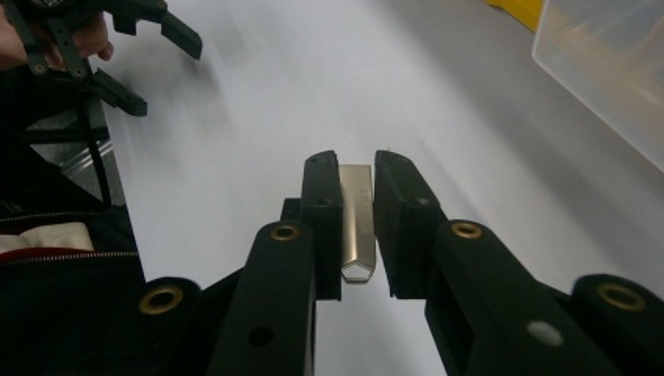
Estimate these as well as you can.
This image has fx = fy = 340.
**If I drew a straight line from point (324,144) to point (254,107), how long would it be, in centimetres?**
approx. 8.4 cm

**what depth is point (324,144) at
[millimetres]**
approx. 276 mm

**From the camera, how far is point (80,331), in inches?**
approx. 11.2 in

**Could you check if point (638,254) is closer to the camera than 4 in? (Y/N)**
N

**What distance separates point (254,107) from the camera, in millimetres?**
approx. 312 mm

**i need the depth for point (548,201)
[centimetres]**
approx. 21.5 cm

